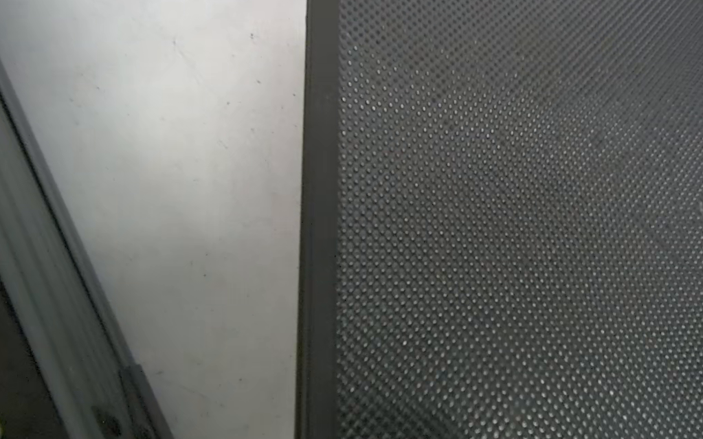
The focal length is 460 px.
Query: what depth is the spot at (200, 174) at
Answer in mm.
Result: about 170 millimeters
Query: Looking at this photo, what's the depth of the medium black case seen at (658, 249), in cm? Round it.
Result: about 12 centimeters
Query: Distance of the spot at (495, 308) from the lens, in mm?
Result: about 110 millimeters
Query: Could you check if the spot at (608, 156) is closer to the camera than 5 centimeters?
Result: no
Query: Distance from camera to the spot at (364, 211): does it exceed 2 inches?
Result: yes
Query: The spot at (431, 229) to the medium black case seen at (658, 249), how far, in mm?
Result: about 69 millimeters
